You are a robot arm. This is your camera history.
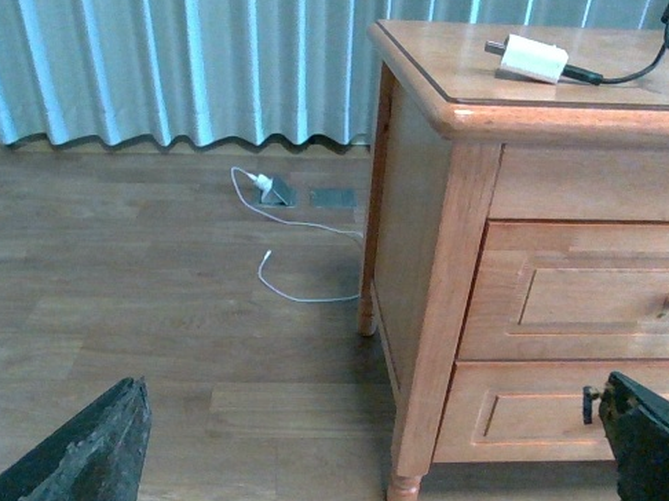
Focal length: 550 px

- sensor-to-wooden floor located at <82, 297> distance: 40.8 inches
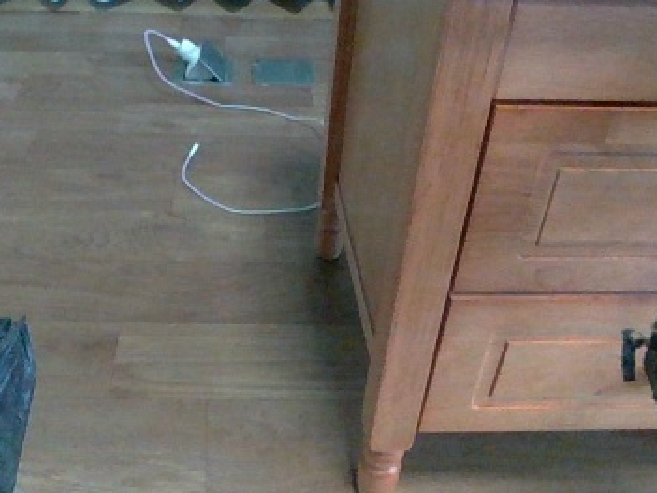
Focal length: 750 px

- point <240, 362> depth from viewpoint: 32.8 inches
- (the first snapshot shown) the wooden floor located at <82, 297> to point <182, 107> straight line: 33.9 inches
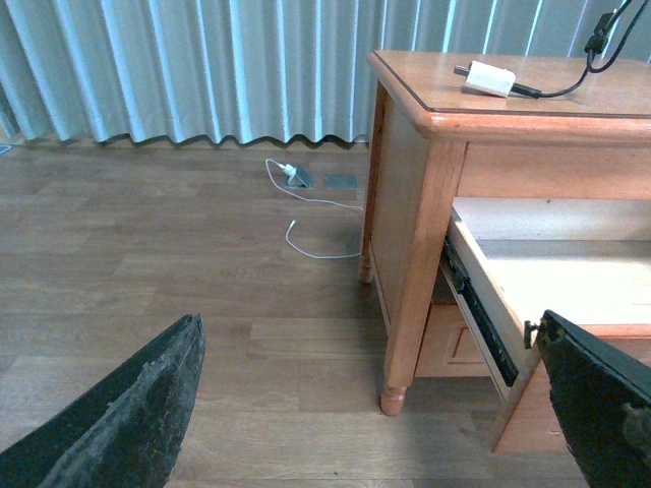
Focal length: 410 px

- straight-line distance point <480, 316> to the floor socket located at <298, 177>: 46.3 inches
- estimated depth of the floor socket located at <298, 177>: 58.7 inches
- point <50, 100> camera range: 63.8 inches
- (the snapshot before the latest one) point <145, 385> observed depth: 31.3 inches
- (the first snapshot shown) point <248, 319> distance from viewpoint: 39.4 inches
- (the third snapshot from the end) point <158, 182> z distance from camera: 60.5 inches
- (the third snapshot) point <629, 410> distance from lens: 2.8 inches
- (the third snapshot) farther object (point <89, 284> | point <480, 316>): point <89, 284>
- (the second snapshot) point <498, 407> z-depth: 24.5 inches
